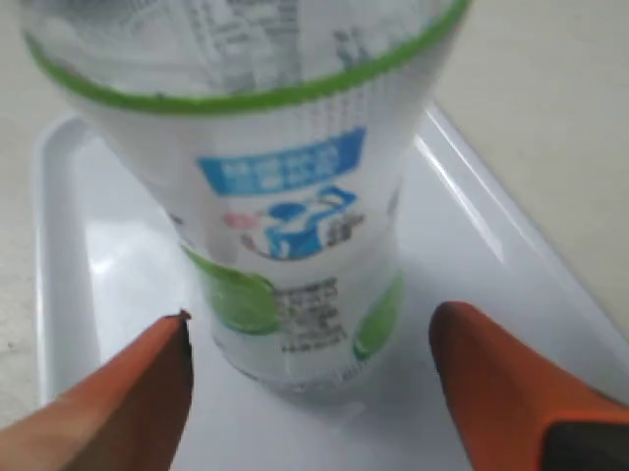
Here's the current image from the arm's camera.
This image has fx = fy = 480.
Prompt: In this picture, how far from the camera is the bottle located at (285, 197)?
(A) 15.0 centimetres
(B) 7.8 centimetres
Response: B

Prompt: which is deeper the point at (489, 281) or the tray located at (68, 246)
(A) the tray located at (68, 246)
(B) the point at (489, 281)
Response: A

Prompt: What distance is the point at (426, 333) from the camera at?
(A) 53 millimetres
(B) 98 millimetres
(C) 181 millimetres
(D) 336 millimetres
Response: C

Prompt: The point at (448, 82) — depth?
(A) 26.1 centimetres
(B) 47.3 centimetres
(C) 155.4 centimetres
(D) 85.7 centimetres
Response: A

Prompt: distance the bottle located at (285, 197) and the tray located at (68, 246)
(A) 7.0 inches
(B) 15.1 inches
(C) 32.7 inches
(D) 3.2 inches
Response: A

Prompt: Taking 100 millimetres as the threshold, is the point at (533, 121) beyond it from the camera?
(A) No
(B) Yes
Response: B

